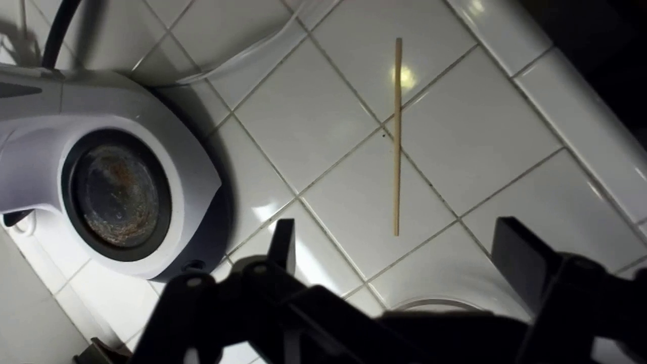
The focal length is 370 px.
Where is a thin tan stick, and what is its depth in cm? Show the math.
Pixel: (398, 41)
Edge pixels: (396, 236), (398, 38)
Size in pixels = √((398 − 396)² + (236 − 38)²) = 198 px
Real size ≈ 18.1 cm
Distance from the camera = focal length × real size ÷ size in pixels = 370 × 18.1 ÷ 198 = 33.8 cm
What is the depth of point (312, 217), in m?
0.38
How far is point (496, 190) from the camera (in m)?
0.32
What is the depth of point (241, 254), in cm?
41.1
